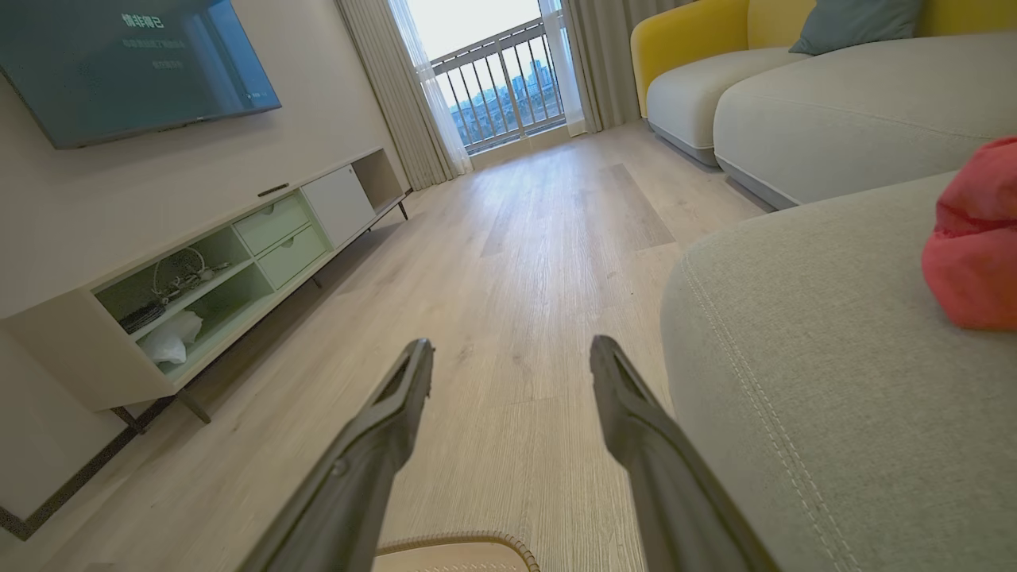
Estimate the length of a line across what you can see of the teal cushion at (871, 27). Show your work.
Actual size ≈ 35.8 cm
Opposite edges: (803, 27), (914, 27)
Apparent size = 914 - 803 = 111 px
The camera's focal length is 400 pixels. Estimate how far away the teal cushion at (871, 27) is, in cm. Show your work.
Depth = focal length * actual size / apparent size = 400 * 35.8 / 111 = 129.0 cm
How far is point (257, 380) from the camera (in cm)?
135.2
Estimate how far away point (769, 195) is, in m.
1.118
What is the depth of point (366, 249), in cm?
240.6
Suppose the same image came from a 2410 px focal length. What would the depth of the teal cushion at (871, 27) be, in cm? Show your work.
Depth = focal length * actual size / apparent size = 2410 * 35.8 / 111 = 777.3 cm
